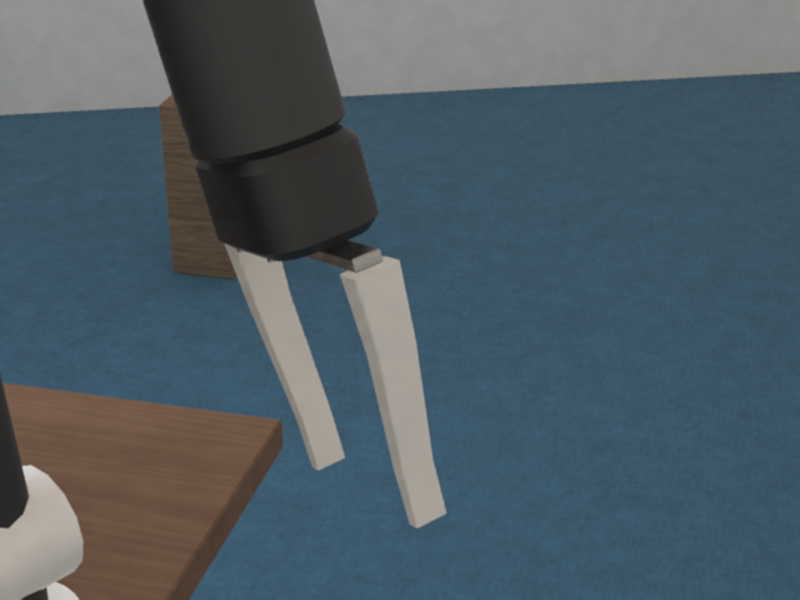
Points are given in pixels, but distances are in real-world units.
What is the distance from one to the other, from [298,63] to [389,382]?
135 millimetres

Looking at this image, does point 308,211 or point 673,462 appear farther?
point 673,462

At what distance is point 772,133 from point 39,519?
3104 millimetres

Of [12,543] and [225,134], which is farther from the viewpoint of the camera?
[12,543]

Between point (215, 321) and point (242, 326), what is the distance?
5.7cm

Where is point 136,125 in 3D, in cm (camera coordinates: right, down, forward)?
(-65.9, -43.6, 393.8)

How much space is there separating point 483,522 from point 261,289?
1.708 meters

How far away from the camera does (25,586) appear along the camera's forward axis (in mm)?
1003

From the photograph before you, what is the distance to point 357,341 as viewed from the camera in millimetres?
2926

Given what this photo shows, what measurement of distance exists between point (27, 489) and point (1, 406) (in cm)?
6.4

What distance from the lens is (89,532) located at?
1195mm

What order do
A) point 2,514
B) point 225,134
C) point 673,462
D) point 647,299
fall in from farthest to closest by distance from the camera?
point 647,299, point 673,462, point 2,514, point 225,134

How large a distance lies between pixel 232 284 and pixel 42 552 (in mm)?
2149

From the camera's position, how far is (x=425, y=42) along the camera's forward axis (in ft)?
13.361

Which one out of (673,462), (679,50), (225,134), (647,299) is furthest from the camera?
(679,50)

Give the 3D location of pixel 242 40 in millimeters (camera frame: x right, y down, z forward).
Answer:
(-63, -104, 629)

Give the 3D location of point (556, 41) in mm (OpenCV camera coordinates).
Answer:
(409, -676, 4117)

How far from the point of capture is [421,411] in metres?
0.660

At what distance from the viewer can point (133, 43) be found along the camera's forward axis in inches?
156.50

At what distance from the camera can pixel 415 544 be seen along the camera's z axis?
2.361 meters

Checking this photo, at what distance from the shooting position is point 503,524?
94.64 inches

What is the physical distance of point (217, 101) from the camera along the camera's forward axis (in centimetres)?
63.8
